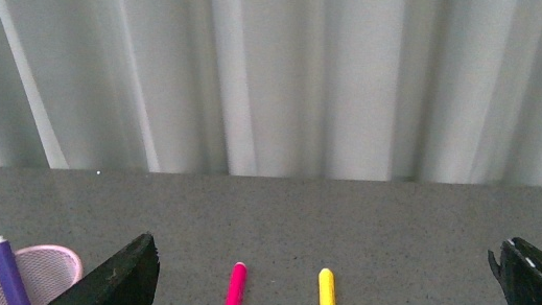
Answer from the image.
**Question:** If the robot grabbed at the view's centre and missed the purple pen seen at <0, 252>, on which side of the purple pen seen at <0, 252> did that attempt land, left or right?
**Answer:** right

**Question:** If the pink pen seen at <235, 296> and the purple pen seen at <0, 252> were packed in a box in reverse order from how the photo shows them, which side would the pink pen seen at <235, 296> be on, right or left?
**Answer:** left

